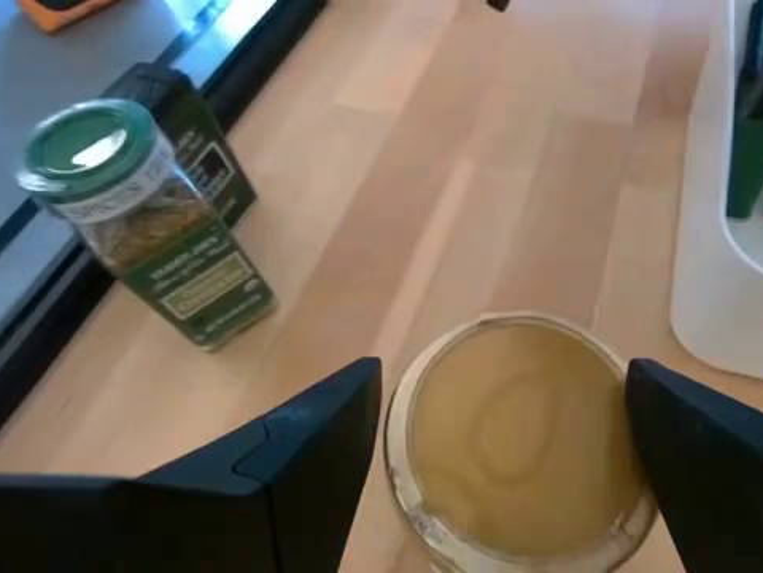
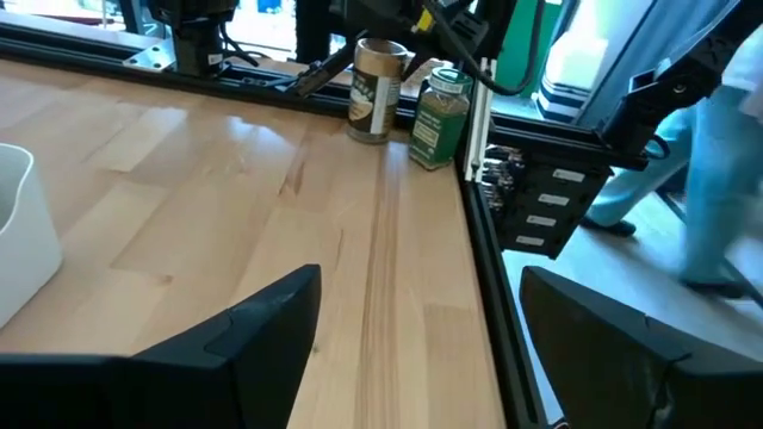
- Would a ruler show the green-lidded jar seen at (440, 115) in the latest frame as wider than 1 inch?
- yes
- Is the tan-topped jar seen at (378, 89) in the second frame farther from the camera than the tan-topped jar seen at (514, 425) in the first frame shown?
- yes
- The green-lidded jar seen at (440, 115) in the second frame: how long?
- 4.4 inches
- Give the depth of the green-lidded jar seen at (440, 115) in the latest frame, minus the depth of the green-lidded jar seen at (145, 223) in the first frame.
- 9.5 inches
